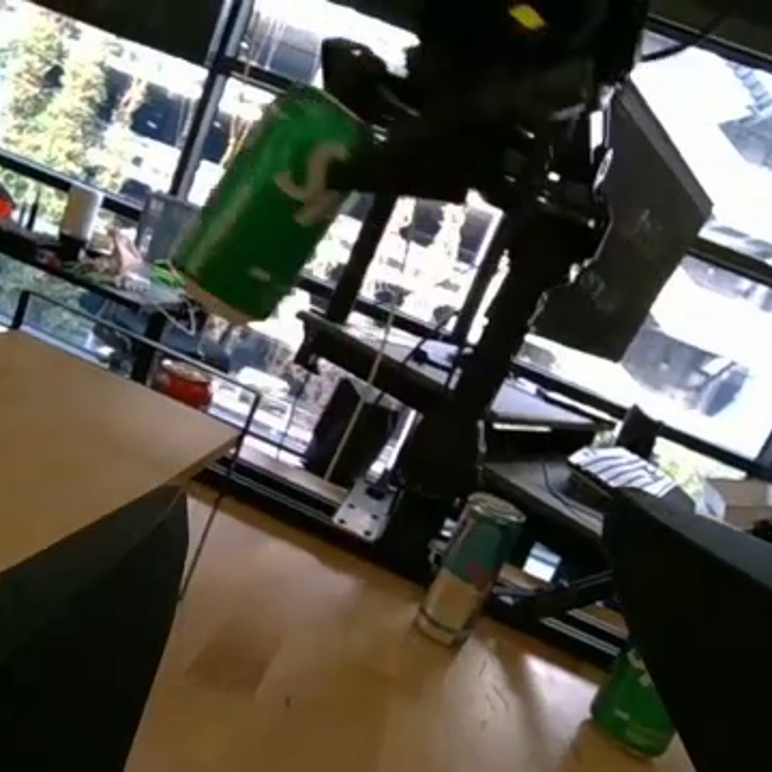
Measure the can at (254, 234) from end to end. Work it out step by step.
Physical span ≈ 12.6 cm
Endpoints: (208, 310), (338, 101)
Span in the image = √((338 − 208)² + (310 − 101)²) = 246 px
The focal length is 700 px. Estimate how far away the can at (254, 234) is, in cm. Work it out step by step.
Depth = focal length × physical span / span in the image = 700 × 12.6 / 246 = 35.9 cm
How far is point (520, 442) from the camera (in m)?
1.221
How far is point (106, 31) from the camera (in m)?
3.411
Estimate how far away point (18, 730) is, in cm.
6.0
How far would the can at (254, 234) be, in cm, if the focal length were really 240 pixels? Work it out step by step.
Depth = focal length × physical span / span in the image = 240 × 12.6 / 246 = 12.3 cm
